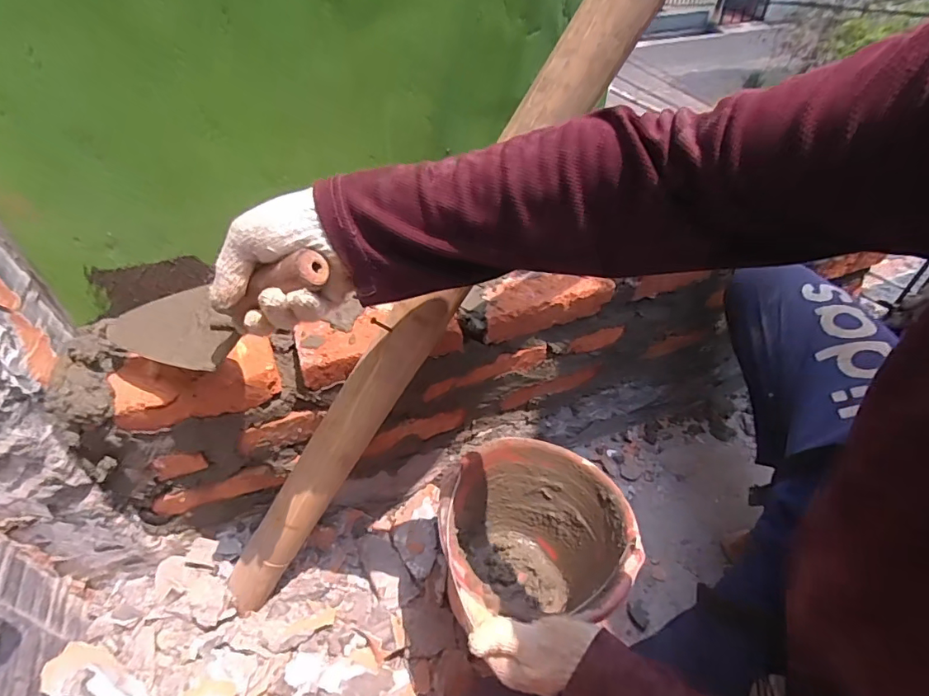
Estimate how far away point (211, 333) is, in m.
0.409
